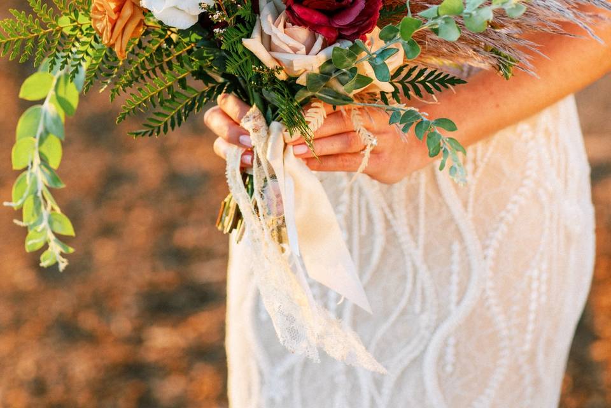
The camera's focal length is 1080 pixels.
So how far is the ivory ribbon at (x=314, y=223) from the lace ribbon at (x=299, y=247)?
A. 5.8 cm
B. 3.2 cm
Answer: B
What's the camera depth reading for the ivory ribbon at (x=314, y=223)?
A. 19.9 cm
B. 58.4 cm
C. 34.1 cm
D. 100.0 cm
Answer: D
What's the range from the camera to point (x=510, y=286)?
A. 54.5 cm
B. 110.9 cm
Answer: B
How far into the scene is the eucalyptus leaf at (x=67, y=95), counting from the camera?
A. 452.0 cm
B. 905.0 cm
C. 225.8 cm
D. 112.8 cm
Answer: D
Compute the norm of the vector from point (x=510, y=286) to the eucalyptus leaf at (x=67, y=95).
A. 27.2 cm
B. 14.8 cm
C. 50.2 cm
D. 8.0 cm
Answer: C
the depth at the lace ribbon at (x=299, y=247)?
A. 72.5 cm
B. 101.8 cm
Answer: B
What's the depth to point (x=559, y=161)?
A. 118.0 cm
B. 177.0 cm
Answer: A
